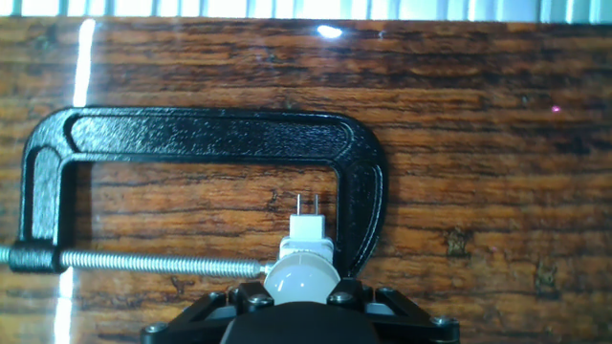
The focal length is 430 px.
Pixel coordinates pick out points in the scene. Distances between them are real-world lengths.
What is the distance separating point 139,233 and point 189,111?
112mm

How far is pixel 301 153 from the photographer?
0.346 meters

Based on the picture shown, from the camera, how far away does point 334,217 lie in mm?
358

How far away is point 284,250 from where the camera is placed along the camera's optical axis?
31.5 centimetres

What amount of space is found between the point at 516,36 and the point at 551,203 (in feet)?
0.454

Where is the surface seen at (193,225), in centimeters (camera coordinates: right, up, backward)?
(-9.7, -4.9, -36.2)

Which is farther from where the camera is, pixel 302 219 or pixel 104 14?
pixel 104 14

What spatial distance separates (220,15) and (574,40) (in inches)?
11.48

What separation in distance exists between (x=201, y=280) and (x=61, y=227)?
119 millimetres

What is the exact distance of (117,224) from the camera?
0.364m

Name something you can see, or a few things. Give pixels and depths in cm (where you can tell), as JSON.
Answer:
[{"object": "C-clamp", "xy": [201, 134], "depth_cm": 34.9}, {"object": "white socket block", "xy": [308, 233], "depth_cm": 34.1}, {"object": "clamp screw", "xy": [143, 260], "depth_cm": 34.1}, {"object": "light bulb", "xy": [300, 277]}]

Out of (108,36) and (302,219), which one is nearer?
(302,219)

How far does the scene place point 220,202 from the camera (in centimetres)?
36.2

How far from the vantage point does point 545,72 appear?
35.4 cm

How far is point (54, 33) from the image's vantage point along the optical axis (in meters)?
0.367

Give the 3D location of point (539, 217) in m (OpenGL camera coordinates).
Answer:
(0.188, -0.040, -0.353)

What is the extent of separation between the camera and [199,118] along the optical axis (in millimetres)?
350
